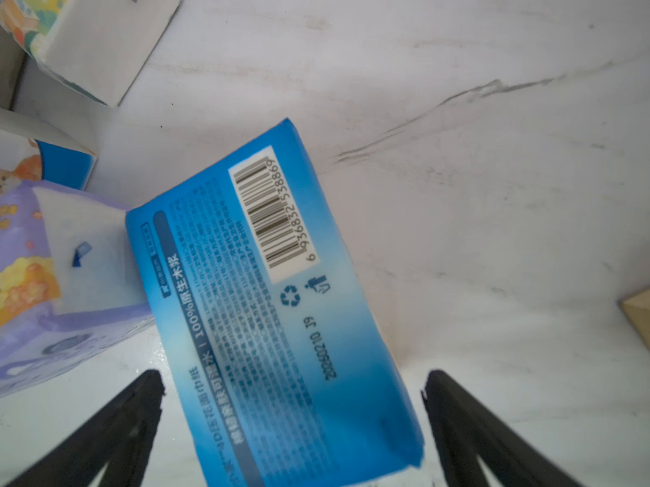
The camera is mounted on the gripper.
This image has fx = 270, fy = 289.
Of the blue pack at pixel x=294, y=398 or the cartoon-printed pack at pixel x=29, y=296, which would a right-moving sweep hit last?
A: the cartoon-printed pack
B: the blue pack
B
Which word wrongly describes where the blue pack at pixel x=294, y=398 is relative to the cartoon-printed pack at pixel x=29, y=296, right or left?
A: right
B: left
B
